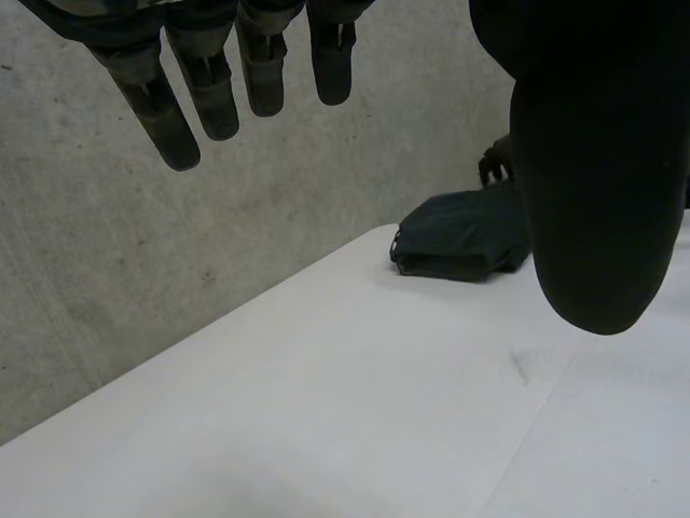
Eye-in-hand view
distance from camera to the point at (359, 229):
96 cm
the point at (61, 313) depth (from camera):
57 cm
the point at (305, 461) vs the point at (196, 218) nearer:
the point at (305, 461)
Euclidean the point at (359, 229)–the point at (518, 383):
63 cm
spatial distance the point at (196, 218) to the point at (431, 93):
75 cm
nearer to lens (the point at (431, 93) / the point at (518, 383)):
the point at (518, 383)
